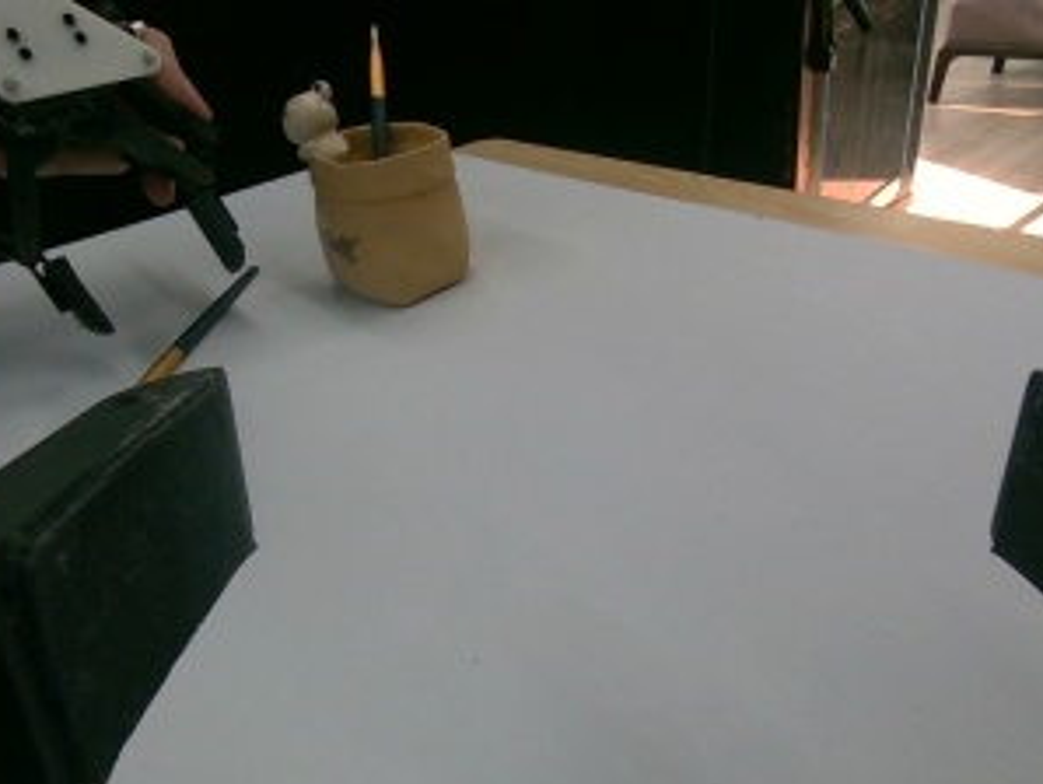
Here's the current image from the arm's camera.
Could you tell me the width of the cup? Roughly is fine.

~0.07 m.

How far is the cup at (x=386, y=201) to the small figurine at (x=309, y=113)? Roughly is fine.

~0.06 m.

i need the depth for the small figurine
Roughly is fine.

~0.37 m.

